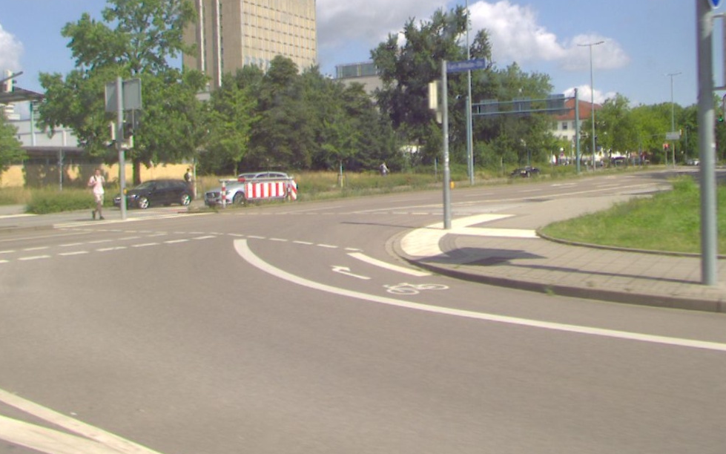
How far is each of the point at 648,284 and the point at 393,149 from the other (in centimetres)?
6760

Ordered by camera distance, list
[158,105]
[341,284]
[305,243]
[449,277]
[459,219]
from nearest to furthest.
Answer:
[341,284] → [449,277] → [305,243] → [459,219] → [158,105]

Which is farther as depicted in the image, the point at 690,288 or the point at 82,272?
the point at 82,272

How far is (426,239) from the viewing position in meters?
14.5

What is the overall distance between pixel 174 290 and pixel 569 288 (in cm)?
507

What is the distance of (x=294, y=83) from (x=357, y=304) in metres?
67.3

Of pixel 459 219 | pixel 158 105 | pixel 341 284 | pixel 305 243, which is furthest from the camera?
pixel 158 105

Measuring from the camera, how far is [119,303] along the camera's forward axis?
29.1 ft

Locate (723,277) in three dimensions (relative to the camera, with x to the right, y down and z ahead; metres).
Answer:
(4.68, 0.62, 9.39)

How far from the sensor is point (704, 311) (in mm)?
8085

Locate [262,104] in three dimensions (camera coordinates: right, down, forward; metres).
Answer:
(-9.09, -10.74, 65.60)

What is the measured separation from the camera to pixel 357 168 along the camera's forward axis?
7921cm

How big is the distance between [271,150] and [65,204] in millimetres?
32131

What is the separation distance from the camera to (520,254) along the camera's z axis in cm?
1202

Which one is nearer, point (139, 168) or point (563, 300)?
point (563, 300)

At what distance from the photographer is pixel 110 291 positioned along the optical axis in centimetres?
968

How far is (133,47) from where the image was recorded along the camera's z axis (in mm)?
52330

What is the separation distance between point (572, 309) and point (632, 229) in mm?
5181

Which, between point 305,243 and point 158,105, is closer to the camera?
point 305,243

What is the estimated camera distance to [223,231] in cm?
1641

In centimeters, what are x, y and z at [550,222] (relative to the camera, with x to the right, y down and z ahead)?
(393, -10, 1515)

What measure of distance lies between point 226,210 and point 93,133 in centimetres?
3113

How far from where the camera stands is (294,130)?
65.1m
